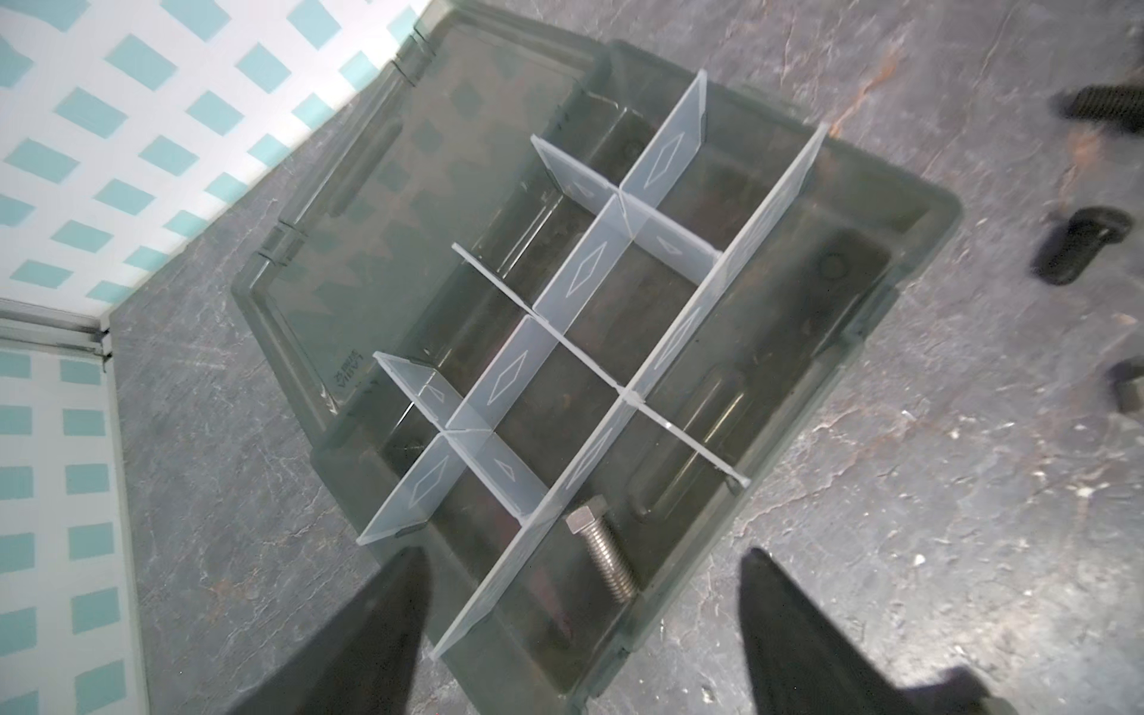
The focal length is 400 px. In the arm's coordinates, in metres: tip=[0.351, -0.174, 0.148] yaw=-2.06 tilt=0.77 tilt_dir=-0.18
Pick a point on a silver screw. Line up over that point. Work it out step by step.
Silver screw: at (586, 522)
Going straight down, the gripper lands at: (645, 507)
Error right in the image ≈ -0.028 m
Error up in the image ≈ -0.005 m
Image right, in the arm's axes = (cos(yaw), sin(yaw)) = (cos(-2.06), sin(-2.06)) = (-0.470, -0.883)
Image up, in the arm's axes = (-sin(yaw), cos(yaw)) = (0.883, -0.470)
Move = error right × image right + error up × image up = -0.028 × (-0.470, -0.883) + (-0.005) × (0.883, -0.470) = (0.009, 0.027) m
Goal = tip + move = (0.351, -0.174) + (0.009, 0.027) = (0.360, -0.147) m
Distance to move = √(0.009² + 0.027²) = 0.028 m
Lined up to begin with (within 0.02 m)? 0.028 ≥ 0.02, so no
